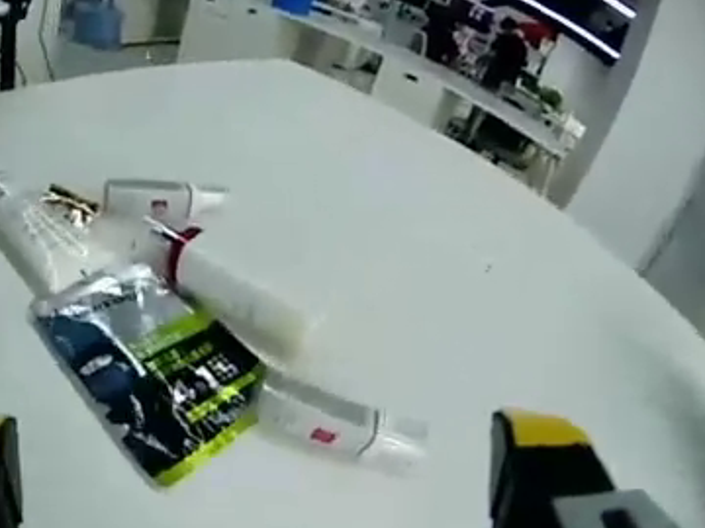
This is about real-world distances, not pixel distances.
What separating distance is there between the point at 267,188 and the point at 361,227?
0.12m

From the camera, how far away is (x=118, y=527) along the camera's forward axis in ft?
0.52

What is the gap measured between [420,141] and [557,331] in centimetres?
54.3

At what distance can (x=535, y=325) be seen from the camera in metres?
0.49

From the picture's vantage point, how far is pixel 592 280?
0.72 m

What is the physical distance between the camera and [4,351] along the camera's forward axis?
19.0 centimetres

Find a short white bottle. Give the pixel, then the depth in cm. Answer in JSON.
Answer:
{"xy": [151, 198], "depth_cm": 34.0}

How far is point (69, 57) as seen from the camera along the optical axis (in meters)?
2.25

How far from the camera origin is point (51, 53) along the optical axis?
1448 mm

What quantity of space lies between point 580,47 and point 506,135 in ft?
8.97

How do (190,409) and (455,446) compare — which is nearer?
(190,409)

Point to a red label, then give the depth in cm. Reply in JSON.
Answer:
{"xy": [324, 433], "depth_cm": 24.9}

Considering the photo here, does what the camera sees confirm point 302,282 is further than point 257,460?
Yes

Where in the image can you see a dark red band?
(183,251)

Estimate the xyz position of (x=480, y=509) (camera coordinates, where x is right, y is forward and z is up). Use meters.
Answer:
(0.107, 0.262, -0.183)

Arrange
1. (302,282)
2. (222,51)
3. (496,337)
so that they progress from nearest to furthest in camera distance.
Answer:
(302,282) < (496,337) < (222,51)

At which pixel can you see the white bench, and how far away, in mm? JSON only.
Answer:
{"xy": [455, 278], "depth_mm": 492}

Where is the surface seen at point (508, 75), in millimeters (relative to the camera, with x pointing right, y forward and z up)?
(1533, 3360, 1675)

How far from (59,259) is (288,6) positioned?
2802mm

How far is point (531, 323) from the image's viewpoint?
1.618 ft

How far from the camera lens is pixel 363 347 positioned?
1.125 feet
